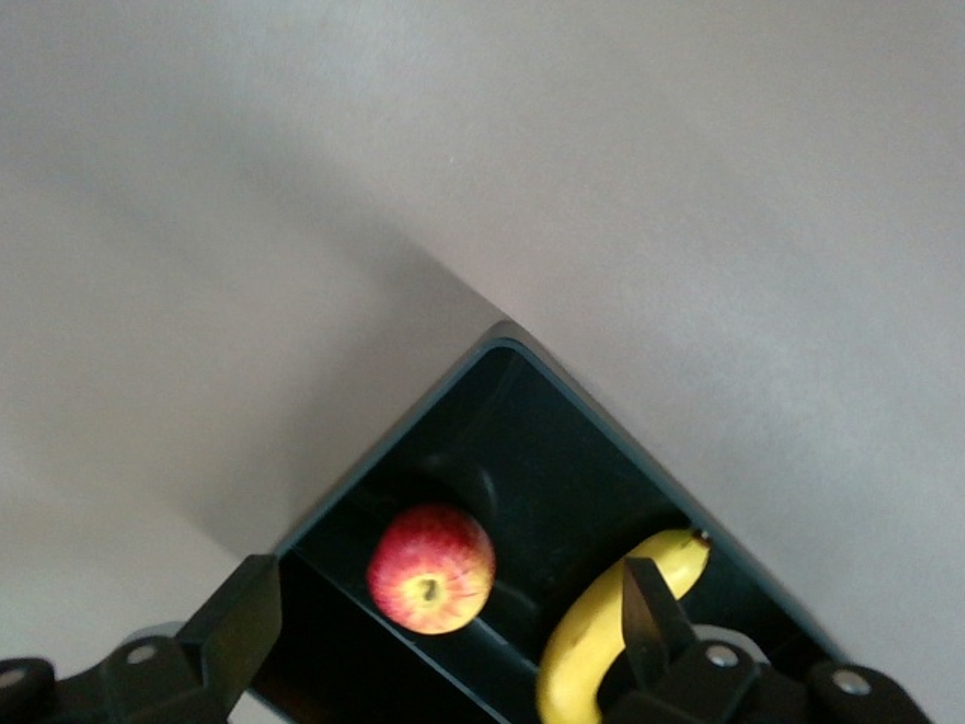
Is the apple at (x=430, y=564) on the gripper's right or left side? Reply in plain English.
Left, I think.
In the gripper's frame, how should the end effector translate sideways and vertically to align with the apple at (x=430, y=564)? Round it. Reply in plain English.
Shift 0.02 m to the left and 0.06 m down.
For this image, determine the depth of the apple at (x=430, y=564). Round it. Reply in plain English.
Its depth is about 0.33 m.
